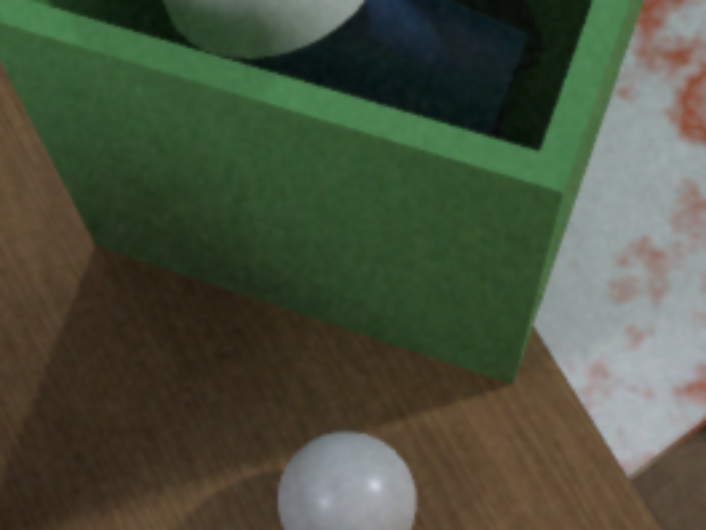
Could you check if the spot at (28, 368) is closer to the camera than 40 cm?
nope

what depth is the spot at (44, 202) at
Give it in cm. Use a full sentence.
Measured from the camera, the spot at (44, 202) is 72.8 cm away.

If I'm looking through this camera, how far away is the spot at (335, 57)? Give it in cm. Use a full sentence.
Looking through the camera, the spot at (335, 57) is about 60.5 cm away.

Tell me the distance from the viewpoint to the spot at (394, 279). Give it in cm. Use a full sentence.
The image puts the spot at (394, 279) at a depth of 61.6 cm.

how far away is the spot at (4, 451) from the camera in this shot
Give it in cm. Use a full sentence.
The spot at (4, 451) appears at a camera distance of 68.8 cm.

